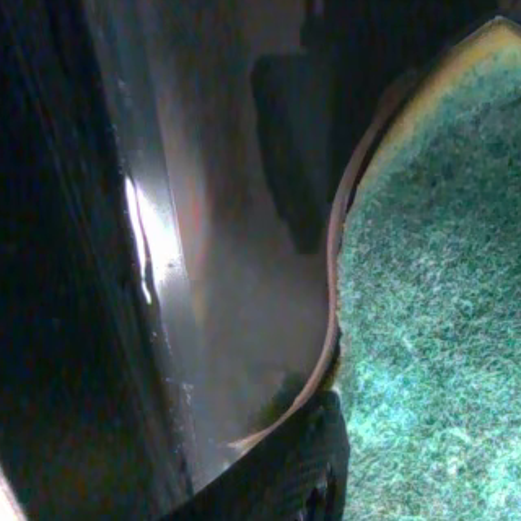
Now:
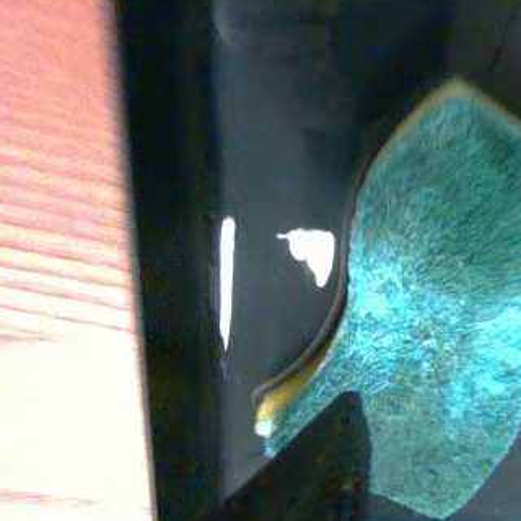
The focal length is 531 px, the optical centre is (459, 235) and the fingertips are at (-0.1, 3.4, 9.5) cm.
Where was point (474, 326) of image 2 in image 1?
out of view
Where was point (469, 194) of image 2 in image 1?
out of view
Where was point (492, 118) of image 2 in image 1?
out of view
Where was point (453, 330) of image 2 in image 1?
[496, 417]
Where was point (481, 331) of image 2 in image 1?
out of view
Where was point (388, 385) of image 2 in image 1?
[400, 478]
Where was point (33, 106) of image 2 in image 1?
out of view
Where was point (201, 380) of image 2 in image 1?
[151, 456]
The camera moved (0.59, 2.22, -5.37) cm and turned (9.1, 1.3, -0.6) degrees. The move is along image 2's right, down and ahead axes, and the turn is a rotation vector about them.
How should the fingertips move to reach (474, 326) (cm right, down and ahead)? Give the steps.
Match in image 1: out of view, so can't triangulate
Depth by eye ≈ 14.6 cm
Right of the camera = (x - centre x) * depth / focal length = (474 - 459) * 14.6 / 531 = 0.4 cm
Down from the camera = (y - centre y) * depth / focal length = (326 - 235) * 14.6 / 531 = 2.5 cm
From the fingertips = (right, down, depth) - fingertips = (0.4, 2.5, 14.6) - (-0.1, 3.4, 9.5) = (0.5, -0.9, 5.1) cm
Between the fingers? no
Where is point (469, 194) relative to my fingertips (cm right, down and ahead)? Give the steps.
Match in image 1: out of view, so can't triangulate
Depth by eye ≈ 13.4 cm
Right of the camera = (x - centre x) * depth / focal length = (469 - 459) * 13.4 / 531 = 0.3 cm
Down from the camera = (y - centre y) * depth / focal length = (194 - 235) * 13.4 / 531 = -1.0 cm
From the fingertips = (right, down, depth) - fingertips = (0.3, -1.0, 13.4) - (-0.1, 3.4, 9.5) = (0.4, -4.4, 3.9) cm
Between the fingers? no
